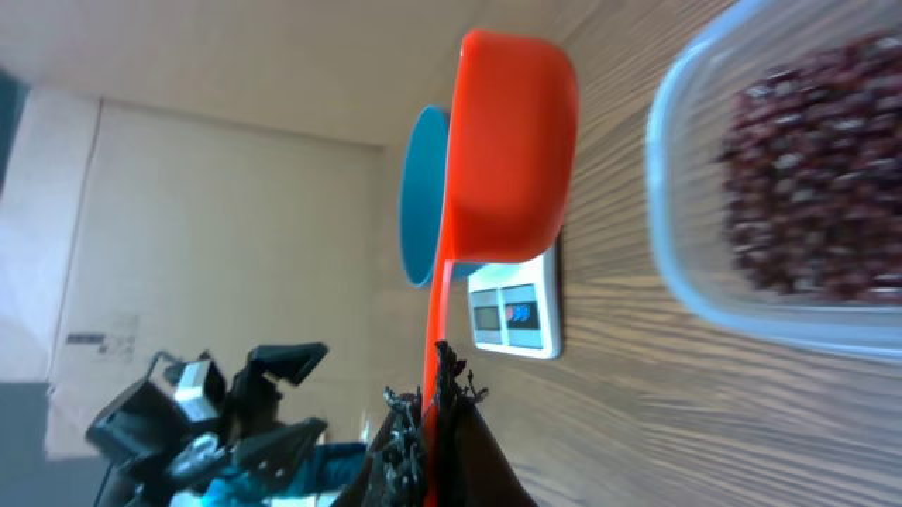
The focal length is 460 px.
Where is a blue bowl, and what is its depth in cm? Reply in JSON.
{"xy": [420, 197], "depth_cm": 50.4}
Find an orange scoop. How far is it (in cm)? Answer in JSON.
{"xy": [512, 135], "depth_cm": 10.1}
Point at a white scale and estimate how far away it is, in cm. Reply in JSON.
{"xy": [512, 289], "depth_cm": 41.8}
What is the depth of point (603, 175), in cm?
33.9
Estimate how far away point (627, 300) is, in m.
0.305
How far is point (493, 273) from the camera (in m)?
0.451
